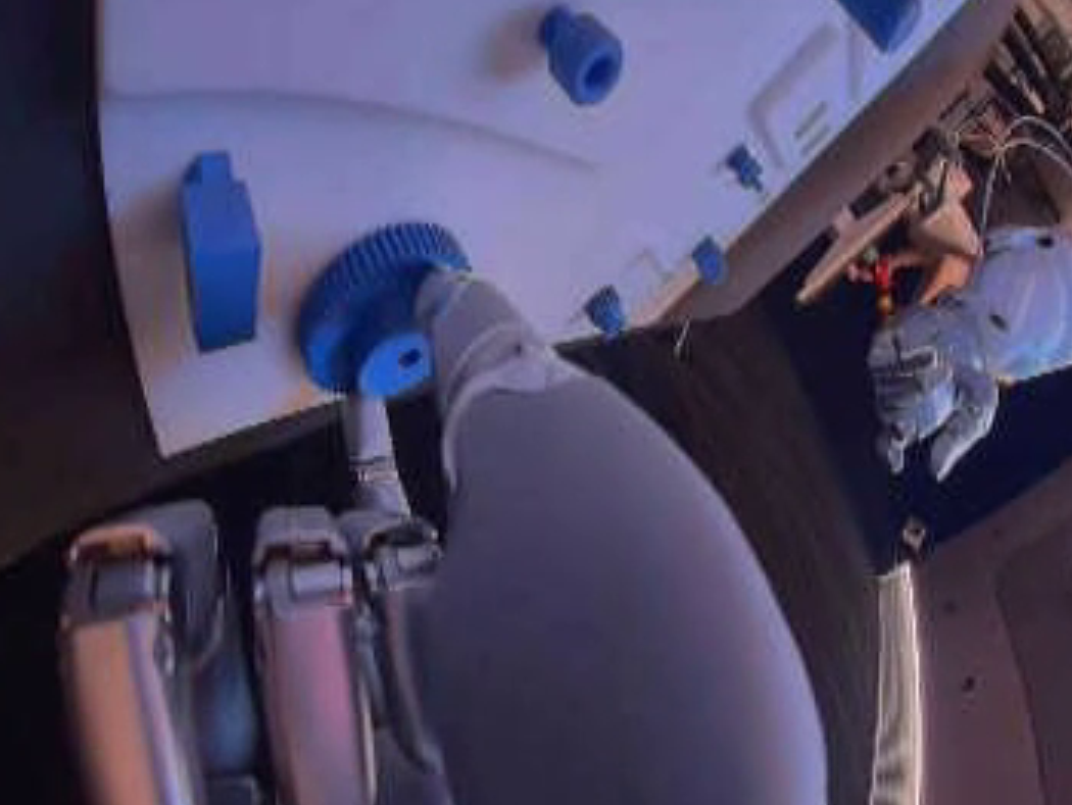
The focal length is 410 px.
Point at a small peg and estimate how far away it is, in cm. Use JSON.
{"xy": [583, 56], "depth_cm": 5.8}
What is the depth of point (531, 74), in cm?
7.3
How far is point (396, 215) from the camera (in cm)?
10.5
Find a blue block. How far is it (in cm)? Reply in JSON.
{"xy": [225, 249], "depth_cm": 5.4}
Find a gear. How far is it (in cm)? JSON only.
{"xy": [387, 304], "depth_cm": 11.2}
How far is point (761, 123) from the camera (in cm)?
14.6
